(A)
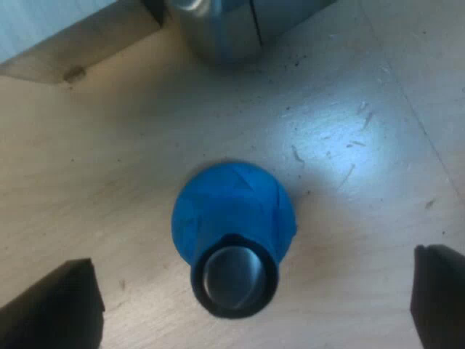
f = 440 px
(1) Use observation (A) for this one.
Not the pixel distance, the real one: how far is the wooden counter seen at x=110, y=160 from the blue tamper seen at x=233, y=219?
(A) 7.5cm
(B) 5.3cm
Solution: (A) 7.5cm
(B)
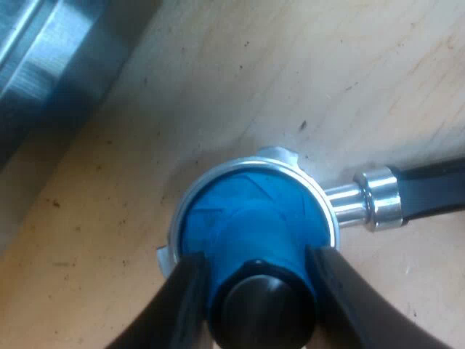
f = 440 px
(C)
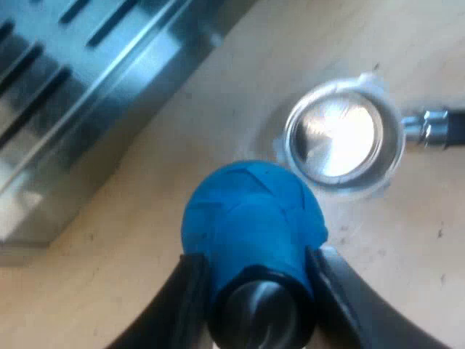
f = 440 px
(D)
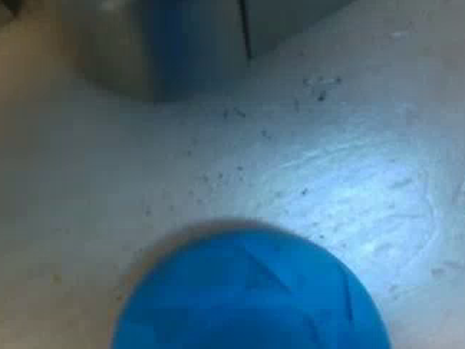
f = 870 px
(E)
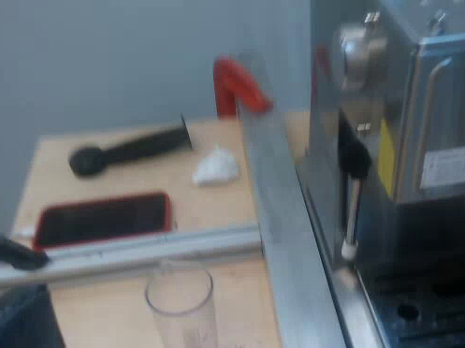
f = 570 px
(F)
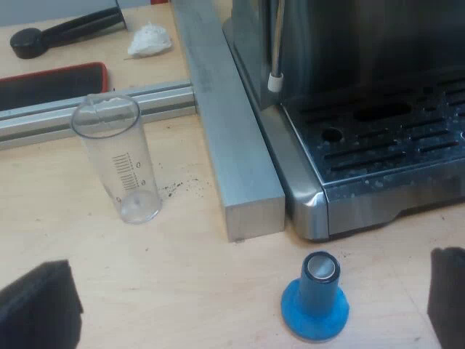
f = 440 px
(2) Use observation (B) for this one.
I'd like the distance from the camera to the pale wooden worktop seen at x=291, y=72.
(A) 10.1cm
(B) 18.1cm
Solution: (B) 18.1cm
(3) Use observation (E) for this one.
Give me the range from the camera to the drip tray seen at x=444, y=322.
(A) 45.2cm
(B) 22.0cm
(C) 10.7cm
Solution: (A) 45.2cm
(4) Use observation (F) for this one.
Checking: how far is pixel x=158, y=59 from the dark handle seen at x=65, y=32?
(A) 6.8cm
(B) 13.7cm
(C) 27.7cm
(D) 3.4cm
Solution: (B) 13.7cm
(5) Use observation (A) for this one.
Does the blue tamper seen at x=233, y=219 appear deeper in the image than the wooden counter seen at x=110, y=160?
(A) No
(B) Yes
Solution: (A) No
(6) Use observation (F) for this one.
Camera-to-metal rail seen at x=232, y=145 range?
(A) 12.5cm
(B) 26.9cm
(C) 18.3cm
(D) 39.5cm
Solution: (D) 39.5cm
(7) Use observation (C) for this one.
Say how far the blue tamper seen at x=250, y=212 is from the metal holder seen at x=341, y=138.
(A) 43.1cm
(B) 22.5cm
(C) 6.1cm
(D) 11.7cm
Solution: (D) 11.7cm
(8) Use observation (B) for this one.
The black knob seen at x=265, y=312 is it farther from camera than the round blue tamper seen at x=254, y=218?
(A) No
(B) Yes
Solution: (A) No
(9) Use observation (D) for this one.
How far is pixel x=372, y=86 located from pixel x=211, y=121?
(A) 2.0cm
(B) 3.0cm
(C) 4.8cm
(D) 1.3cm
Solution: (B) 3.0cm
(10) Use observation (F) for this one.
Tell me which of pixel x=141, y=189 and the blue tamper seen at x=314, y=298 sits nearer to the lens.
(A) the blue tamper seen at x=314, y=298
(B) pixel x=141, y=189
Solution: (A) the blue tamper seen at x=314, y=298
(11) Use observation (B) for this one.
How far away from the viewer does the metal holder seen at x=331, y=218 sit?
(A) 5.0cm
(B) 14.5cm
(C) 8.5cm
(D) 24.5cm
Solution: (B) 14.5cm
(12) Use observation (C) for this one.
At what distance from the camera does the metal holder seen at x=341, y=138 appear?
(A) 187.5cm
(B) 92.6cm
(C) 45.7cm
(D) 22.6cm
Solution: (D) 22.6cm
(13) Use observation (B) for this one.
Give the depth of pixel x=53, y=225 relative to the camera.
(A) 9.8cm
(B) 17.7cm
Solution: (B) 17.7cm
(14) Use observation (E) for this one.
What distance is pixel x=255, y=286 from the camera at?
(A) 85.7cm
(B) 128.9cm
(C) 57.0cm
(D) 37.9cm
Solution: (C) 57.0cm
